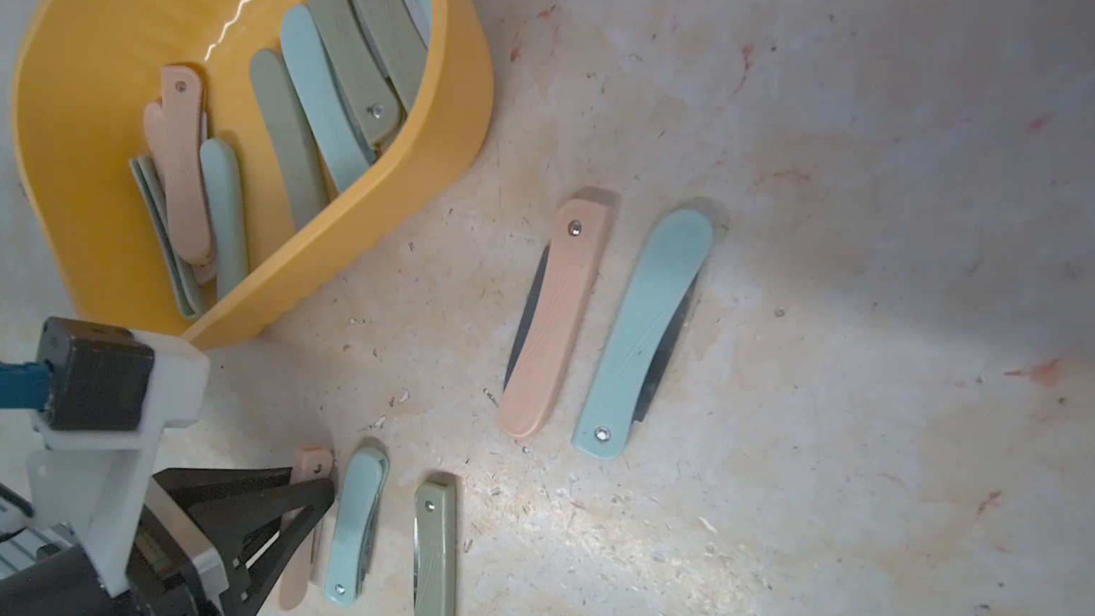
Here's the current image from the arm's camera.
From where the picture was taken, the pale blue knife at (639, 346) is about 19.0 cm away.
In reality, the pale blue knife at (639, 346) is 2.4 cm wide.
